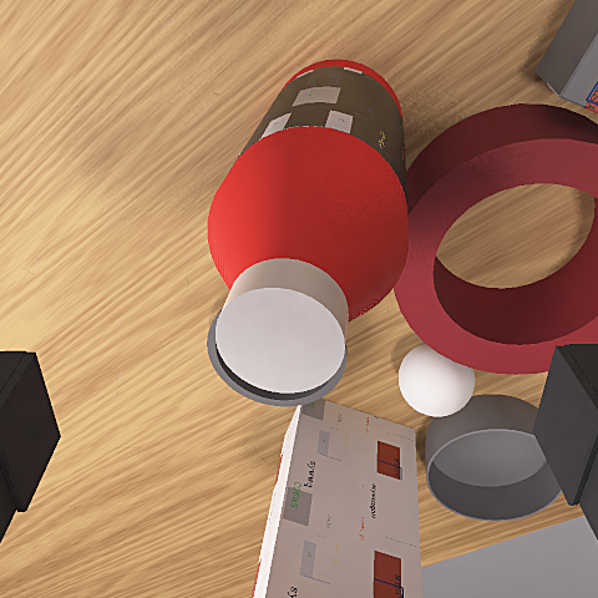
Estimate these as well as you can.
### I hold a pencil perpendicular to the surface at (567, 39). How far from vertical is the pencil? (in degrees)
90

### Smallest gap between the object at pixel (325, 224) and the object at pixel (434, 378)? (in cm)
8.9

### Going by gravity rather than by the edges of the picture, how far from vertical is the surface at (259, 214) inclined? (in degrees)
28

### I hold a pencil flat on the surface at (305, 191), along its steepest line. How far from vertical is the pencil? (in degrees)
28

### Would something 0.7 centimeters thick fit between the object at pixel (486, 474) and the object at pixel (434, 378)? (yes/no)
Yes

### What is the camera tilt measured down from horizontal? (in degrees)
56

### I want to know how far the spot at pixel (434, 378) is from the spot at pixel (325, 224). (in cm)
17.1

